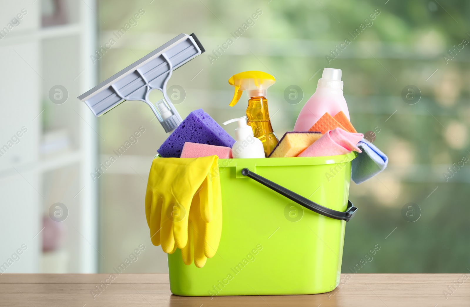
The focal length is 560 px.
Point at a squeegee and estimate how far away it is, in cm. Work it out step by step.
Pixel: (147, 81)
Endpoints: (93, 113), (203, 47)
Size in the image = √((203 - 93)² + (113 - 47)²) = 128 px
True size ≈ 21.7 cm
Depth = focal length · true size / size in the image = 560 · 21.7 / 128 = 94.9 cm
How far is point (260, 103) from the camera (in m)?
1.00
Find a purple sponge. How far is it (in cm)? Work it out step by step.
Pixel: (195, 134)
Endpoints: (158, 149), (223, 128)
Size in the image = √((223 - 158)² + (149 - 128)²) = 68 px
True size ≈ 11.2 cm
Depth = focal length · true size / size in the image = 560 · 11.2 / 68 = 92.2 cm
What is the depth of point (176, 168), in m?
0.84
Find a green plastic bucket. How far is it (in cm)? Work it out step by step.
Pixel: (273, 231)
Endpoints: (177, 295), (355, 156)
Size in the image = √((355 - 177)² + (295 - 156)²) = 226 px
True size ≈ 34.7 cm
Depth = focal length · true size / size in the image = 560 · 34.7 / 226 = 86.0 cm
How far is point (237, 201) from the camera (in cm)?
85.9
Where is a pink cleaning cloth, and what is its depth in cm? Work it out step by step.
Pixel: (333, 144)
Endpoints: (297, 155), (363, 136)
Size in the image = √((363 - 297)² + (155 - 136)²) = 69 px
True size ≈ 10.6 cm
Depth = focal length · true size / size in the image = 560 · 10.6 / 69 = 86.0 cm
